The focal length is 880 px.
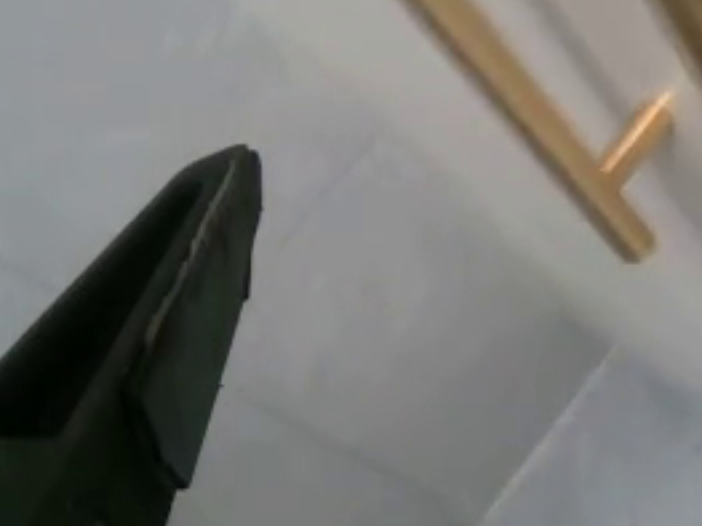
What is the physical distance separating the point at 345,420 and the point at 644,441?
0.312 m

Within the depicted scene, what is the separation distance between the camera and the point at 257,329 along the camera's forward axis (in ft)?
2.094

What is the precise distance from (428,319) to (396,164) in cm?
13.9

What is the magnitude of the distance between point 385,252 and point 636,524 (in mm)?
375

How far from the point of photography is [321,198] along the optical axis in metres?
0.613

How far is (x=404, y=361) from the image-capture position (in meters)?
0.704

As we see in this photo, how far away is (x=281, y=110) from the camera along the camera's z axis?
22.49 inches

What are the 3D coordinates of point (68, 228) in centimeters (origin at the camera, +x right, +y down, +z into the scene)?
(-16.0, -2.2, 55.4)

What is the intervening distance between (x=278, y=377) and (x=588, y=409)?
12.81 inches

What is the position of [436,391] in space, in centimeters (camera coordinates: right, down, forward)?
(7.3, 10.6, 73.3)

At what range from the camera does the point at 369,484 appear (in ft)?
2.449

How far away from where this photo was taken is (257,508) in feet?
2.315

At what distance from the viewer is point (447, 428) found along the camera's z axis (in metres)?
0.756

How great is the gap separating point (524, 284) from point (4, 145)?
39.6 centimetres

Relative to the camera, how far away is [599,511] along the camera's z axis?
32.66 inches

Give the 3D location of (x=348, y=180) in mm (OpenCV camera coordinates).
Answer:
(1, -57, 613)

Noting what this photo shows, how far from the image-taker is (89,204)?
1.812 feet
